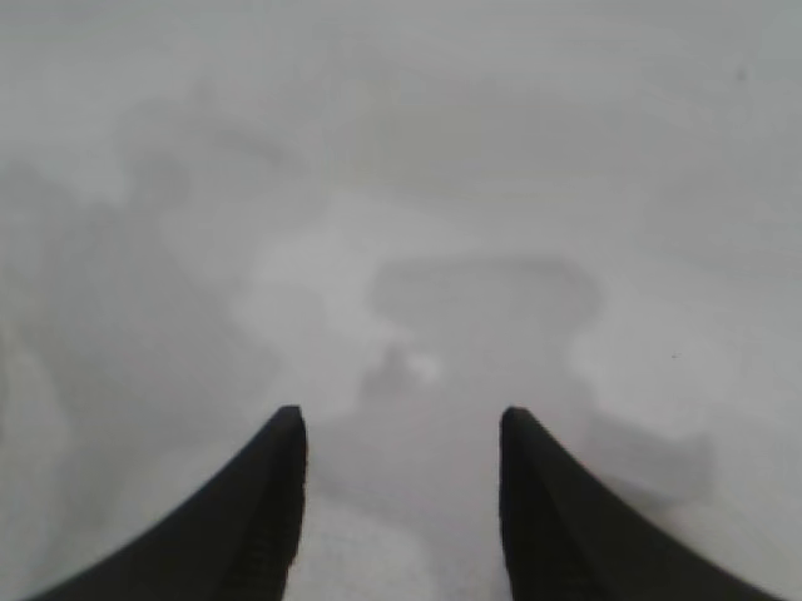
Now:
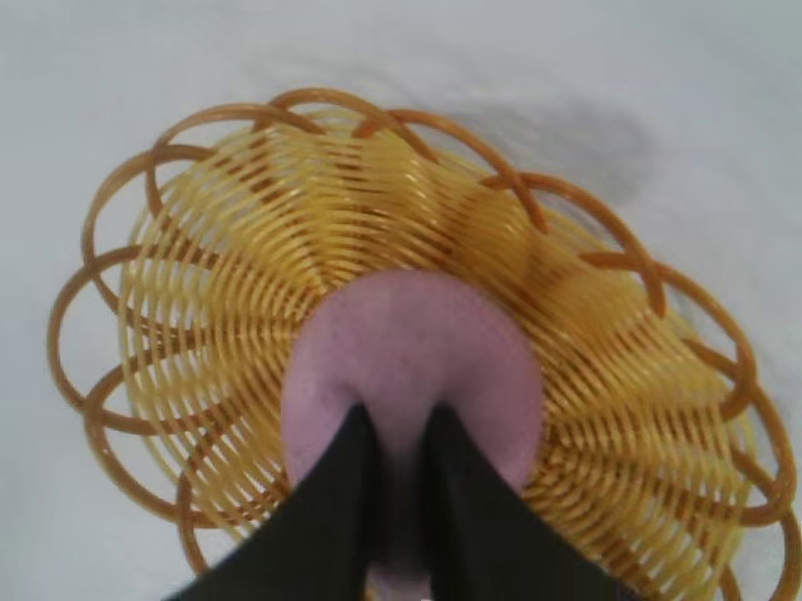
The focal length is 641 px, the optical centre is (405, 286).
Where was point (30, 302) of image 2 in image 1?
out of view
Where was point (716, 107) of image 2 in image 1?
[201, 301]
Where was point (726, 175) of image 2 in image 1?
[221, 340]
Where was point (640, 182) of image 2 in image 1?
[173, 361]
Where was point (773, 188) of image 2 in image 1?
[250, 337]
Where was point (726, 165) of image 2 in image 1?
[219, 334]
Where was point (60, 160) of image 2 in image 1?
out of view
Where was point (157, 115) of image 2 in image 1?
out of view
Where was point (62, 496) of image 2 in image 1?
out of view
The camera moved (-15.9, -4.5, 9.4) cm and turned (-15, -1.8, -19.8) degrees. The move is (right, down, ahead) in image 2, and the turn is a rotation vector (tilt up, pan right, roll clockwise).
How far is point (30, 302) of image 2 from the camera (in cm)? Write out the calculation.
Match in image 1: out of view, so can't triangulate
Depth by eye: about 22.7 cm
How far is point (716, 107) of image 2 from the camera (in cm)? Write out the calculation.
Match in image 1: (201, 301)
Lens distortion: small
Without the rotation = (201, 301) rotated by (15, 1.8, 19.8) degrees = (251, 64)
Disparity in x = 251 - 716 = -465 px
Pixels from centre = 251 - 405 = -154 px
Depth = (focal length * move right - pixels from centre * move ahead) / disparity = (641 * (-15.9) - (-154) * 9.4) / (-465) = (-10191.9 - (-1447.6)) / (-465) = -8744.3 / (-465) = 18.8 cm
